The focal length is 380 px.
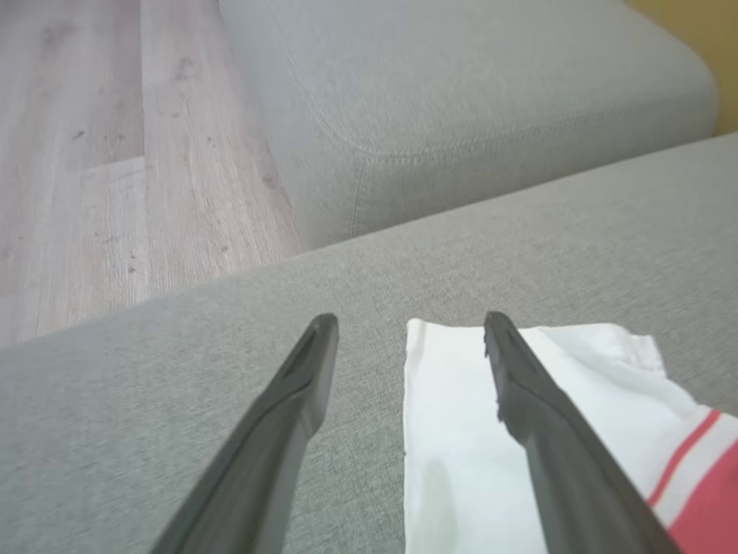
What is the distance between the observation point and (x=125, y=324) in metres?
0.223

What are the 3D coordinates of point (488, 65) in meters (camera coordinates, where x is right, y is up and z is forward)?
(0.128, 0.226, 0.397)

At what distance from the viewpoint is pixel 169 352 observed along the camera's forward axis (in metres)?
0.205

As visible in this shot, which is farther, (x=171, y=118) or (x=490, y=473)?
(x=171, y=118)

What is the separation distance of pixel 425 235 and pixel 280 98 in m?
0.325

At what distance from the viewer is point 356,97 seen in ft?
1.276

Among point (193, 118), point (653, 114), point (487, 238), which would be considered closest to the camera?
point (487, 238)

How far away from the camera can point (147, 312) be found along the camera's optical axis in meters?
0.228

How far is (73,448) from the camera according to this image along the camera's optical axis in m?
0.176

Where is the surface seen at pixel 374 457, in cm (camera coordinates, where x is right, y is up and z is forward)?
(0.3, -7.7, 15.8)

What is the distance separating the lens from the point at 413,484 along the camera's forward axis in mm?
151

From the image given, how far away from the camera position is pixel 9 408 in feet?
0.636

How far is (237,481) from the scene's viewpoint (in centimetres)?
6.1

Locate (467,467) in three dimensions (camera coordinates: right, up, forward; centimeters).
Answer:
(4.1, -8.1, 15.1)

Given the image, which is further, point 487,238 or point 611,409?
point 487,238

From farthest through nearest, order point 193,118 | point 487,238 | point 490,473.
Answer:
point 193,118, point 487,238, point 490,473

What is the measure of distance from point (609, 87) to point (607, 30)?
11.9cm

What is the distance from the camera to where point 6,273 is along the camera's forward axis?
2.373 feet

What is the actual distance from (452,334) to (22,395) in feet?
0.724

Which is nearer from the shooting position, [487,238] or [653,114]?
[487,238]

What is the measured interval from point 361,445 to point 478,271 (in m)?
0.119

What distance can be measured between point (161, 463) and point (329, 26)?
48.4cm

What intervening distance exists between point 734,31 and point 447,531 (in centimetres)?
70.5
